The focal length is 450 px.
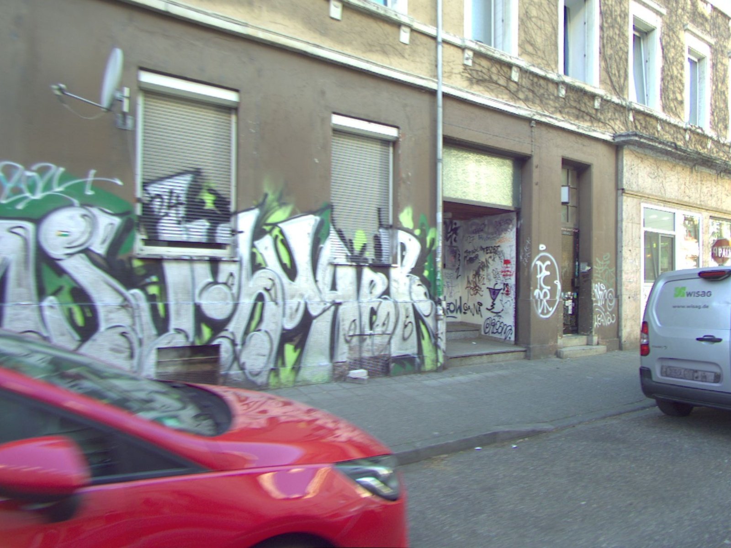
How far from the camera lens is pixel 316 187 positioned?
247 inches

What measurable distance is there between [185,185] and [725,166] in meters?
13.5

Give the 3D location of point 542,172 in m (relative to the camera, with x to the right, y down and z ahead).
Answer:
(3.44, -1.90, 8.78)

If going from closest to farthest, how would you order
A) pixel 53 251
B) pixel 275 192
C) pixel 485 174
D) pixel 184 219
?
pixel 53 251 < pixel 184 219 < pixel 275 192 < pixel 485 174

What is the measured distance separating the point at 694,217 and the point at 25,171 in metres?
14.0

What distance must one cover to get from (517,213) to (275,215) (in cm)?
498

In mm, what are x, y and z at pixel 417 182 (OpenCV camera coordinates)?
(818, -1391, 7161)

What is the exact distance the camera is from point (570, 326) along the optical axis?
9.61 m

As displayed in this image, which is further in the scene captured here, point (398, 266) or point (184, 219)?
point (398, 266)

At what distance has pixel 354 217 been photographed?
6777mm

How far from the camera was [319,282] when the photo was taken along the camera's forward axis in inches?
247

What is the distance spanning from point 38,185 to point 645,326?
276 inches

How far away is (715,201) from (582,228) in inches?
222

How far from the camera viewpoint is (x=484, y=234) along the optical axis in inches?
372

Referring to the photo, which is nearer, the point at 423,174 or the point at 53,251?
the point at 53,251

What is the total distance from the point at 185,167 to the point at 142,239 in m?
1.01

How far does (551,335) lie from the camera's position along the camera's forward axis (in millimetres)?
8826

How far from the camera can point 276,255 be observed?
233 inches

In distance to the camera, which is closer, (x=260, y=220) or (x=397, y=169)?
(x=260, y=220)

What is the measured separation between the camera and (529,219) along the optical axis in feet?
28.1

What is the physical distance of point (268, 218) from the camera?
231 inches

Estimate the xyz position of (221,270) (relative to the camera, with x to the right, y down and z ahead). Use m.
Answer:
(-1.79, -0.04, 5.57)

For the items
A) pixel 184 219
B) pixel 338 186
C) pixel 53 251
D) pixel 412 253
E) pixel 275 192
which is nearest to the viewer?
pixel 53 251
